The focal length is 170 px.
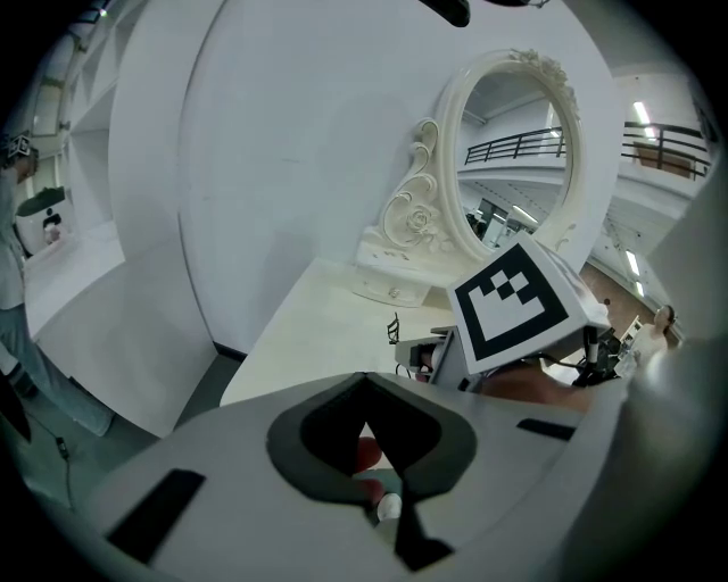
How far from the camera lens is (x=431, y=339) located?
0.443ft

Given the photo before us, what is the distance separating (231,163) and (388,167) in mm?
448

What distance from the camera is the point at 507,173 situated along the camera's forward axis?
10.332 feet

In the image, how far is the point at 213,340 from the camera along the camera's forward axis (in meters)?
0.781

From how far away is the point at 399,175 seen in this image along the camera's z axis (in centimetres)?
38.0

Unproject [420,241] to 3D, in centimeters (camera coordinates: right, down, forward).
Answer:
(14.9, -12.9, 43.3)

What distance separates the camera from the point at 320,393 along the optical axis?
7.6 centimetres

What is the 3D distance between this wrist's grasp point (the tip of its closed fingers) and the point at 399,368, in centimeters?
16.3

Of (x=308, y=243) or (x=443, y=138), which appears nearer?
(x=443, y=138)

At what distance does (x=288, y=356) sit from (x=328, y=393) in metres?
0.175

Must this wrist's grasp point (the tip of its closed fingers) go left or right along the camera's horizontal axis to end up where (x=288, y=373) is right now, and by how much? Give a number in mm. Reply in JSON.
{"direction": "left", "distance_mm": 107}

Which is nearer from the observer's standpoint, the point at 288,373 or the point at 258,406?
the point at 258,406

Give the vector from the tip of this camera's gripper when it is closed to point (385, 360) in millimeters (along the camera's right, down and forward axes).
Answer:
(25, 59, 149)

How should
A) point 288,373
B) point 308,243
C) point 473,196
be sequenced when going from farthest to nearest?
point 473,196
point 308,243
point 288,373

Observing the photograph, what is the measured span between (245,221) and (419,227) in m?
0.505

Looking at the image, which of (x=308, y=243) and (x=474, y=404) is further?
(x=308, y=243)

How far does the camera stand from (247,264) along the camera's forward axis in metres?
0.519

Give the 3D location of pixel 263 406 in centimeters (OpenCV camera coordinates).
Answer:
(-4.5, 5.2, 6.1)

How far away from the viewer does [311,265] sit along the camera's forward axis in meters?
0.453

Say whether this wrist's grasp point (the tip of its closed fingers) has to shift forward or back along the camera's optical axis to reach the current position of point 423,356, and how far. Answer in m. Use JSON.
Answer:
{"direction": "forward", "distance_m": 0.033}

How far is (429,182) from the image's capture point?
0.345 metres

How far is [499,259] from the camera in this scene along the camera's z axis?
0.278 ft

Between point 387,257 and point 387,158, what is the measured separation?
0.838ft

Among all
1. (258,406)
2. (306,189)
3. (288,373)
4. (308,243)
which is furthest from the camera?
(308,243)

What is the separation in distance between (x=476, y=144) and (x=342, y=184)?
20.205 feet

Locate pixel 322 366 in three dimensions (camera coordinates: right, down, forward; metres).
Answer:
(-0.058, 0.107, 0.224)

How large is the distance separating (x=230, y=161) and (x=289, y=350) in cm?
55.1
